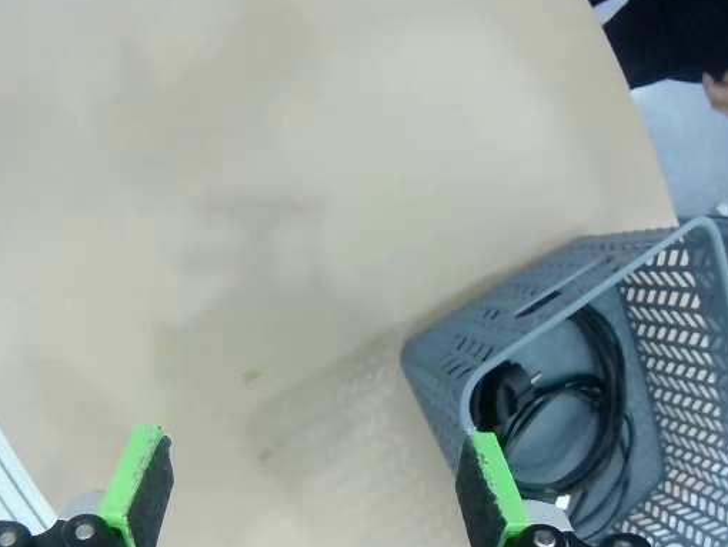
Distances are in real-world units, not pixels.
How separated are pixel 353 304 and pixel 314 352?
4.2cm

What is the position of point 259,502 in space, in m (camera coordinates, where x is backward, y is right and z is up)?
(-0.351, -0.077, -0.168)

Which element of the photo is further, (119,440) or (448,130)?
(448,130)

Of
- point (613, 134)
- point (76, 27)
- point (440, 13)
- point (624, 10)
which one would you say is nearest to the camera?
point (76, 27)

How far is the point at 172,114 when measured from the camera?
12.75 inches

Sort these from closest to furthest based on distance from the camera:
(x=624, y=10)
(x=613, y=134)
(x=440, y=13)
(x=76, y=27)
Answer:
(x=76, y=27)
(x=440, y=13)
(x=613, y=134)
(x=624, y=10)

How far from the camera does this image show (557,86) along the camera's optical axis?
395mm

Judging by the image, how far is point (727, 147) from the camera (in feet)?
5.250

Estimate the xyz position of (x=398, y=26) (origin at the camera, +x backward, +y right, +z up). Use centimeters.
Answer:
(-35.9, 2.6, 18.6)

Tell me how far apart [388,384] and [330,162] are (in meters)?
0.164

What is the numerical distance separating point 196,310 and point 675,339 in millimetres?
372

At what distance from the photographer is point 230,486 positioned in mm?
345

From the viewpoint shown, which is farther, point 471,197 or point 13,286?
point 471,197

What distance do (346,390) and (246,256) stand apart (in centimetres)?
11.8

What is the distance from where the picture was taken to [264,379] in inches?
13.73

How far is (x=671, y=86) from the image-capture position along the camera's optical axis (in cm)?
151.6

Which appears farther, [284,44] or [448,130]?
[448,130]

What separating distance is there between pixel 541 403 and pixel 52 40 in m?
0.463

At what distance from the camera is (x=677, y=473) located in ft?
1.406

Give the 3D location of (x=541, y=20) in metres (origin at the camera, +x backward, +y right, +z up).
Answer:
(-0.389, 0.151, 0.217)

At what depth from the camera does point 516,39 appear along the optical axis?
0.384 meters

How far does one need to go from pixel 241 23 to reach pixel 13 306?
0.833 ft

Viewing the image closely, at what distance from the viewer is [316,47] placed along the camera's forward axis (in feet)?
1.133
